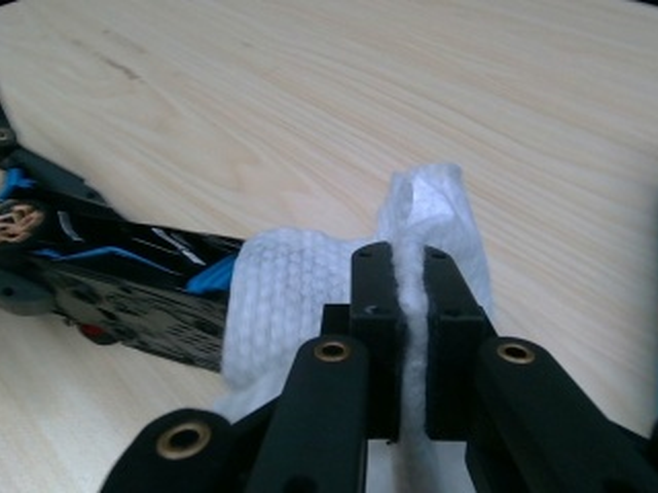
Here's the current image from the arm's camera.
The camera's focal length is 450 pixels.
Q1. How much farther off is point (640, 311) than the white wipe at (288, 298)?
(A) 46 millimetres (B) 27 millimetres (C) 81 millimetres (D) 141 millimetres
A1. (C) 81 millimetres

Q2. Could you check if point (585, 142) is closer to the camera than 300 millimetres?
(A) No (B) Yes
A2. (B) Yes

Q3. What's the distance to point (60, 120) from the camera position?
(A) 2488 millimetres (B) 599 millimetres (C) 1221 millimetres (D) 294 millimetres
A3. (D) 294 millimetres

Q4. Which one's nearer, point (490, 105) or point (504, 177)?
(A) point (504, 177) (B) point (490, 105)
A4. (A) point (504, 177)

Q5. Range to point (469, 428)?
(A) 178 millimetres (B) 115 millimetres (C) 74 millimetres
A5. (C) 74 millimetres

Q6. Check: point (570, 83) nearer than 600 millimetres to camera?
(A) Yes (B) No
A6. (A) Yes

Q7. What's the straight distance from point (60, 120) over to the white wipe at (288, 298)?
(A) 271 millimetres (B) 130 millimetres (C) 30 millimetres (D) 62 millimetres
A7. (A) 271 millimetres

